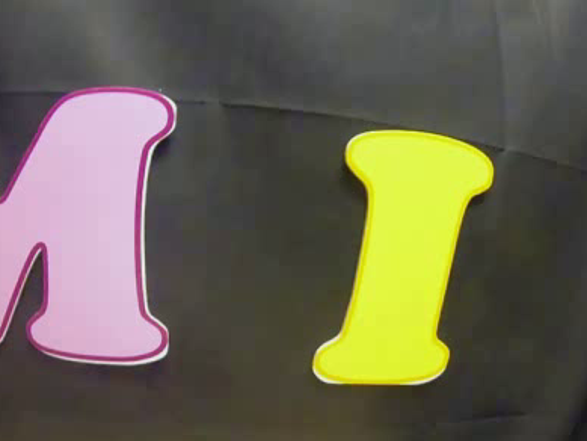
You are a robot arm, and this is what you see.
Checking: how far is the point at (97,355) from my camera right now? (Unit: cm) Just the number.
44.4
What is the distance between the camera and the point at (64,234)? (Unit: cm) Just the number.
42.7
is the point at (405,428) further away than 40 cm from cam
yes
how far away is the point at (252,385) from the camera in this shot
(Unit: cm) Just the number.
47.9
